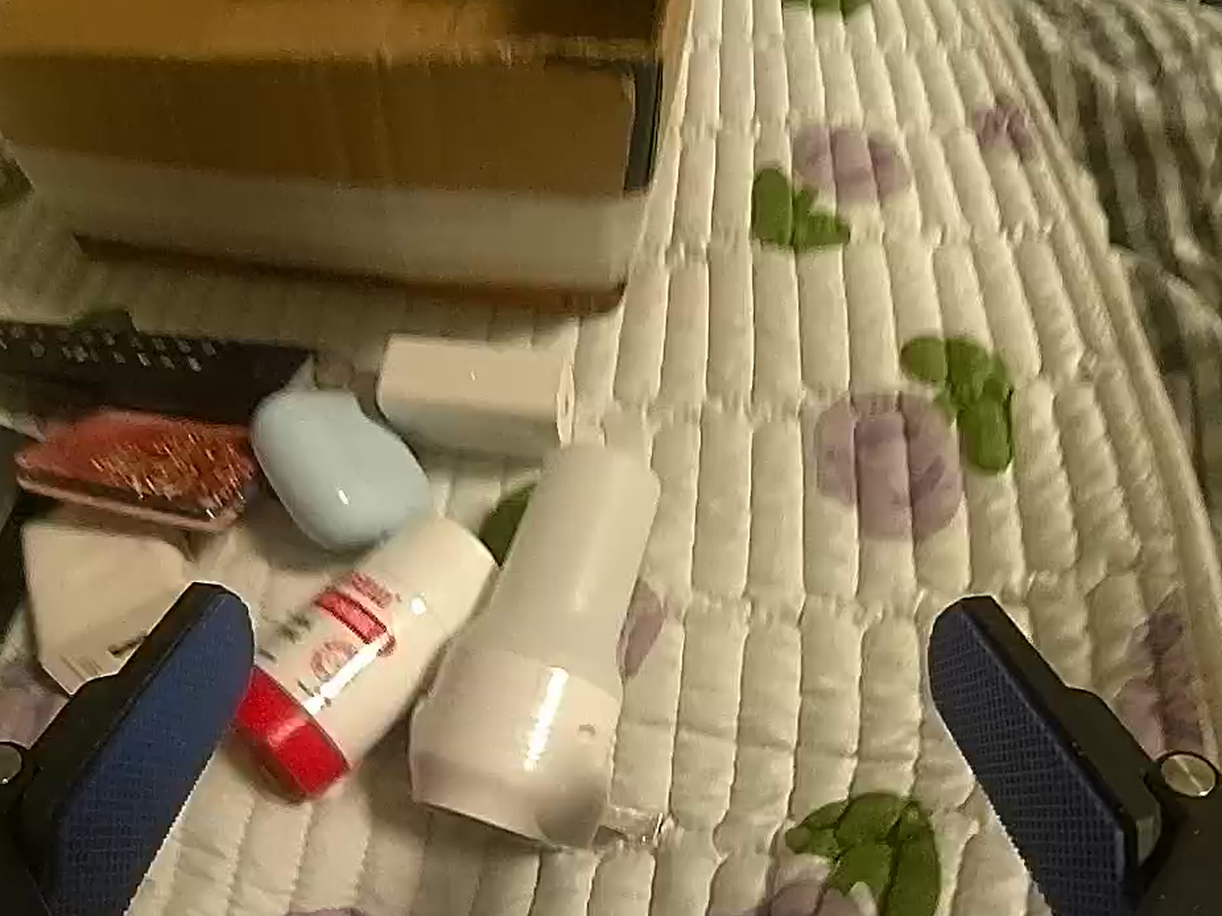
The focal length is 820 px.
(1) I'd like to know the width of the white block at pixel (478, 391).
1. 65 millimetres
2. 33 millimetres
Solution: 2. 33 millimetres
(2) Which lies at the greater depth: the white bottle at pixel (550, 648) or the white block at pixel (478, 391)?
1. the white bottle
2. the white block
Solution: 2. the white block
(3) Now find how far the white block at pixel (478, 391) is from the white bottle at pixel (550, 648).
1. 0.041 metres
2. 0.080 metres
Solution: 2. 0.080 metres
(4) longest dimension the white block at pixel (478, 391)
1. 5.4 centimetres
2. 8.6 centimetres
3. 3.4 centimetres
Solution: 1. 5.4 centimetres
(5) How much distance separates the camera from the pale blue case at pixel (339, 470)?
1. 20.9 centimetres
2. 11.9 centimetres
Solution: 1. 20.9 centimetres
